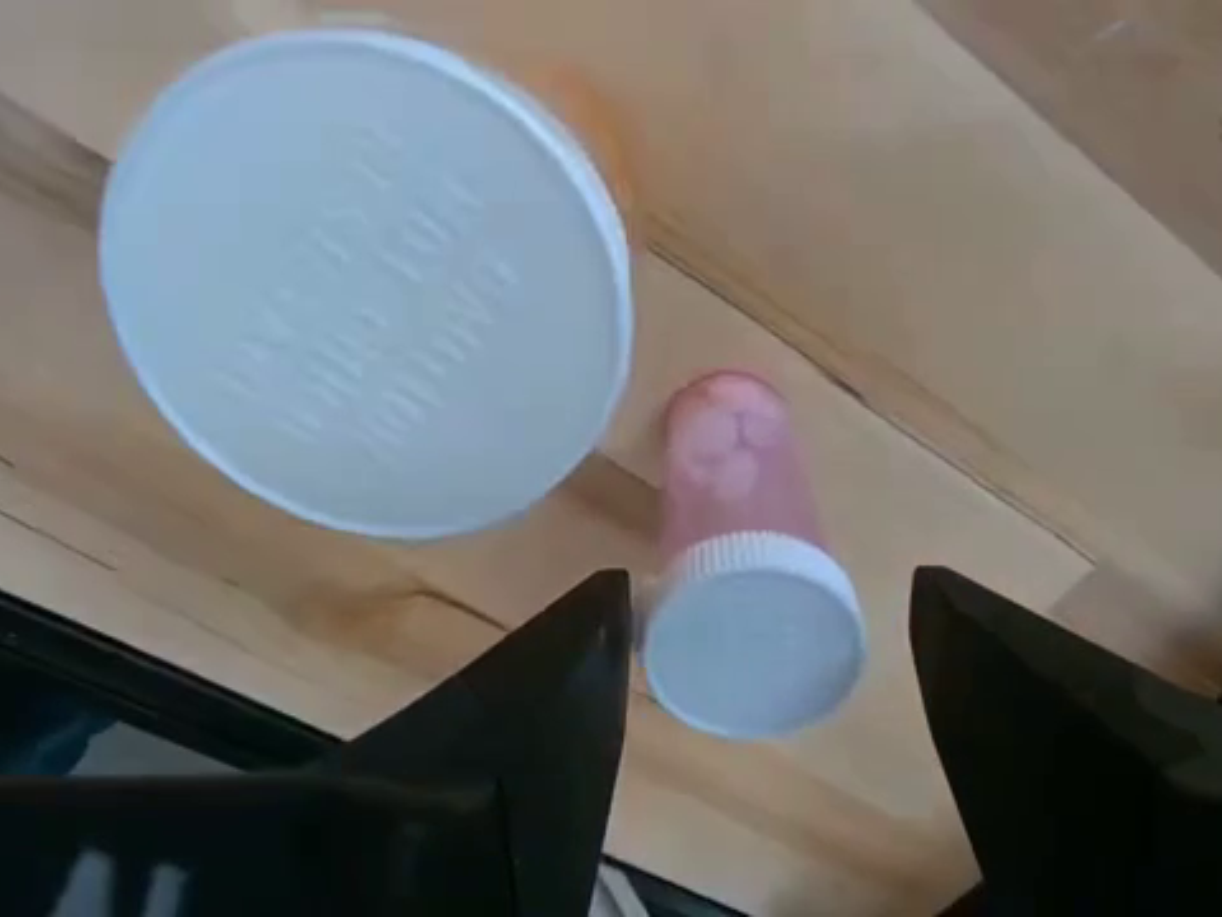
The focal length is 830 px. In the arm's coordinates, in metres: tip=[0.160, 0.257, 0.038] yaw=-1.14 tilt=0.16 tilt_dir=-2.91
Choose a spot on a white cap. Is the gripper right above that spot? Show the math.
White cap: pixel (749, 645)
Spot straight below the gripper: (785, 601)
Gap right in the picture ≈ -0.005 m
Gap up in the picture ≈ 0.003 m
Picture right, in the arm's axes = (cos(yaw), sin(yaw)) = (cos(-1.14), sin(-1.14)) = (0.418, -0.909)
Picture up, in the arm's axes = (-sin(yaw), cos(yaw)) = (0.909, 0.418)
Move = gap right × picture right + gap up × picture up = -0.005 × (0.418, -0.909) + 0.003 × (0.909, 0.418) = (0.001, 0.006) m
New position = tip + move = (0.160, 0.257) + (0.001, 0.006) = (0.161, 0.263) m
Distance to move = √(0.001² + 0.006²) = 0.006 m
Lined up (within 0.02 m)? 0.006 < 0.02, so yes
